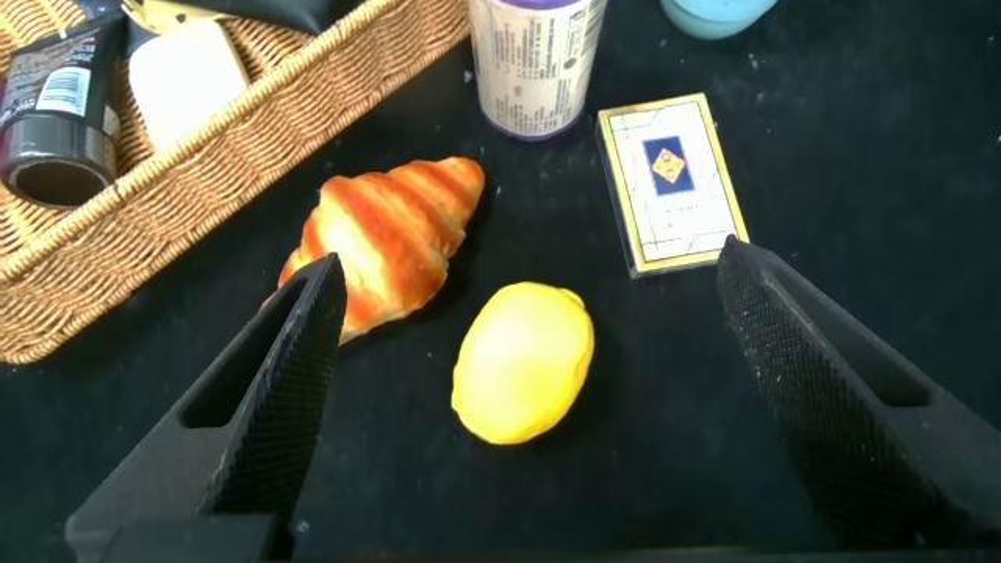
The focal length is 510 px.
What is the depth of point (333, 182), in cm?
26.0
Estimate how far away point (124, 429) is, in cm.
27.5
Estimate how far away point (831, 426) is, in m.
0.082
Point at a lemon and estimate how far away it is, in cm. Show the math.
Location: (524, 363)
Edge pixels: (485, 439), (560, 288)
Size in pixels = √((560 - 485)² + (439 - 288)²) = 169 px
Actual size ≈ 7.6 cm
Distance = focal length × actual size / size in pixels = 510 × 7.6 / 169 = 22.9 cm
